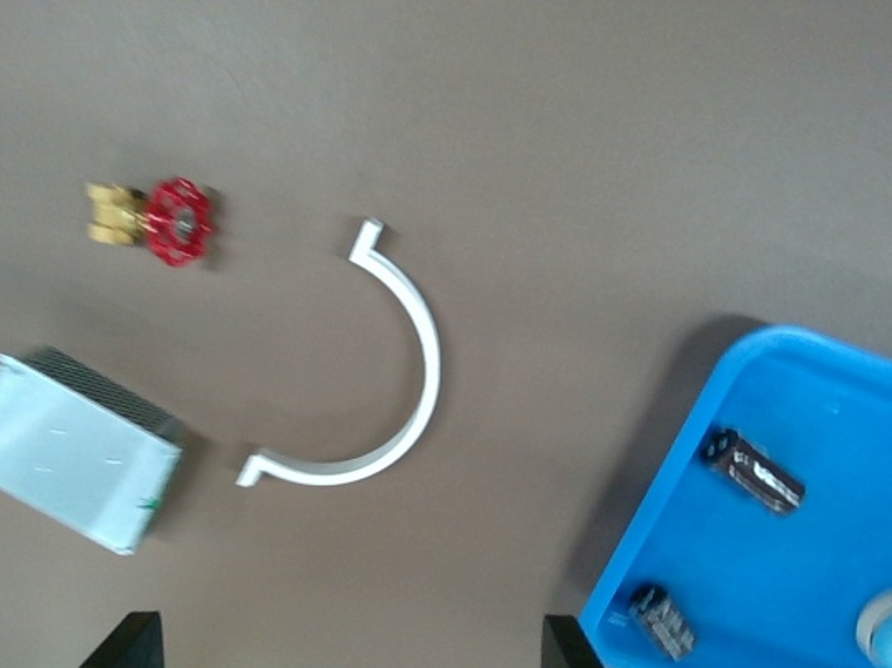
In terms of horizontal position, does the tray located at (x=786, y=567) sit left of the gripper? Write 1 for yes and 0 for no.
0
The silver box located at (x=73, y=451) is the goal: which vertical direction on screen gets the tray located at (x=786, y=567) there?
up
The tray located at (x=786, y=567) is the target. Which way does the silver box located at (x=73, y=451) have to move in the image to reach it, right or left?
right
